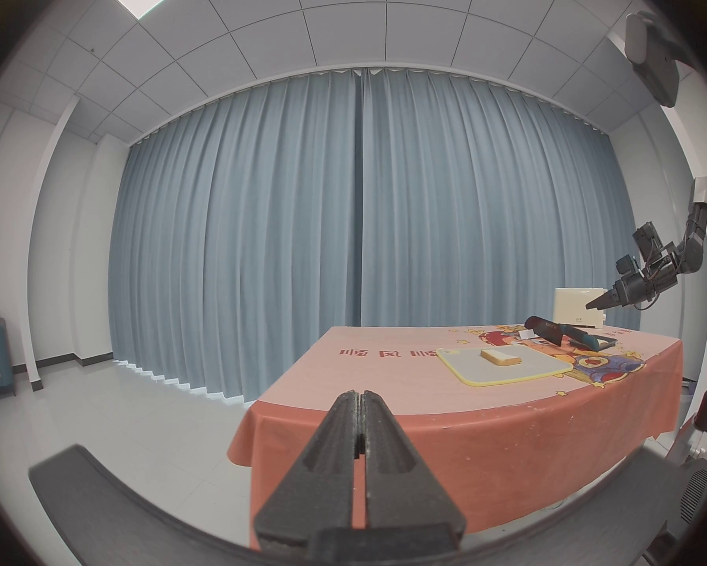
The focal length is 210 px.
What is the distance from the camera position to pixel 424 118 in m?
1.282

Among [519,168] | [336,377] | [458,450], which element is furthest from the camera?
[519,168]

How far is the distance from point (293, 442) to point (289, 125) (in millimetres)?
1924

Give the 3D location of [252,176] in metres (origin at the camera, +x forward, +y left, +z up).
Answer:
(1.367, 0.768, 0.816)

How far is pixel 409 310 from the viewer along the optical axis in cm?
128.0

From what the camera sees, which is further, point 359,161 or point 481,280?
point 359,161

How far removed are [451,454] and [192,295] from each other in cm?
187.3

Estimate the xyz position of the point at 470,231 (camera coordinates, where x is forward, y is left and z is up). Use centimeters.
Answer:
(122.3, -76.8, 34.2)

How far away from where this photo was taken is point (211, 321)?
1384 millimetres

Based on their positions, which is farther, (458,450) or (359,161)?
(359,161)

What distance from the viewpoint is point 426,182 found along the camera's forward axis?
1.245 meters

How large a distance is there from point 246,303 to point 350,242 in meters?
0.862

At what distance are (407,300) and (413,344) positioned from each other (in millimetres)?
771

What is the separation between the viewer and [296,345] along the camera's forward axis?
1.323 meters

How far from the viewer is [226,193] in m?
1.377

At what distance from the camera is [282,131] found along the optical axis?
4.443 ft

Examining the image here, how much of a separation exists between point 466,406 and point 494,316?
4.199ft

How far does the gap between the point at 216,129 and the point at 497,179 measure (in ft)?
7.985

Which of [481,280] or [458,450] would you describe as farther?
[481,280]

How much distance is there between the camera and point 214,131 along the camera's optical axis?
1.440 meters

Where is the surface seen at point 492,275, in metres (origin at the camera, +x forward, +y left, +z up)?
(1.215, -0.930, 0.058)

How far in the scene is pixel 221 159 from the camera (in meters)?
1.409

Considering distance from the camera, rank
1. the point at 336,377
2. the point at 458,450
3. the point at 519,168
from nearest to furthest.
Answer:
1. the point at 458,450
2. the point at 336,377
3. the point at 519,168
